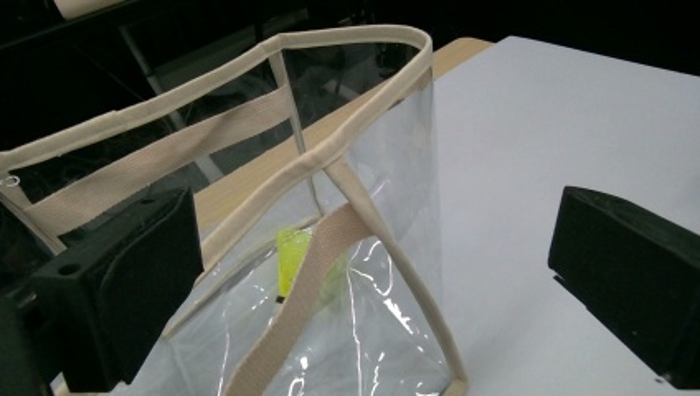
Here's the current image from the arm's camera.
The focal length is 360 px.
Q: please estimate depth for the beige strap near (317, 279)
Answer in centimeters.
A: 17.2 centimeters
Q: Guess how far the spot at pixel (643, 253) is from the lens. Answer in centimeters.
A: 6.8 centimeters
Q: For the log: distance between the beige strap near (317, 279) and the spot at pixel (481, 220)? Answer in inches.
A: 9.6 inches
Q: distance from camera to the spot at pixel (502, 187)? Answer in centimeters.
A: 39.1 centimeters
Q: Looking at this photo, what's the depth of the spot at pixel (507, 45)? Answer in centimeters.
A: 59.7 centimeters
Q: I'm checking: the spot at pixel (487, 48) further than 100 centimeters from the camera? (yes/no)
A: no
